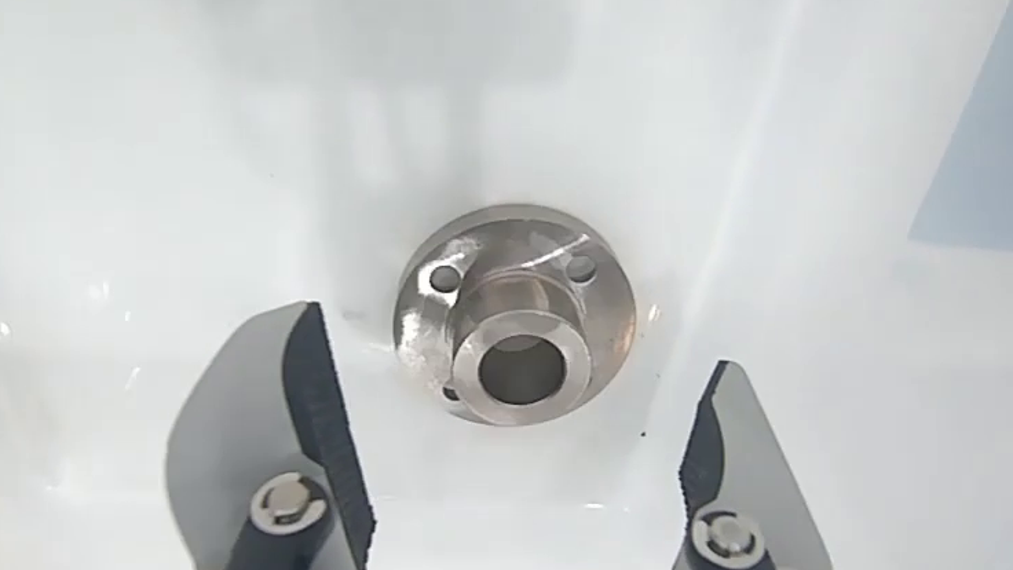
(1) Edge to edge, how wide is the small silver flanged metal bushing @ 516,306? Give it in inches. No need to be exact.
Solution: 2
